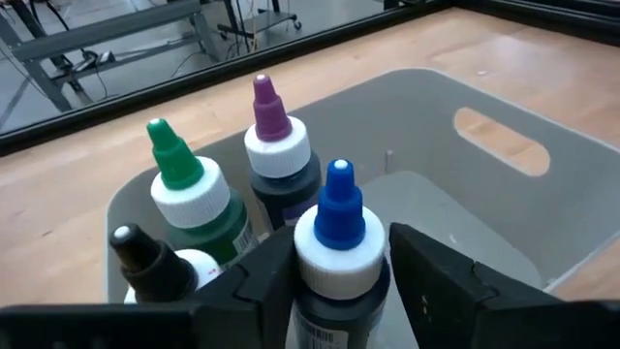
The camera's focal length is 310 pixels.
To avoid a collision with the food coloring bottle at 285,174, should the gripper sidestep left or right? right
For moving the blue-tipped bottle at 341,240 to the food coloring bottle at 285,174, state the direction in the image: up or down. up
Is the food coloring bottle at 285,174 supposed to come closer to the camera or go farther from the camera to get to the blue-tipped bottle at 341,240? closer
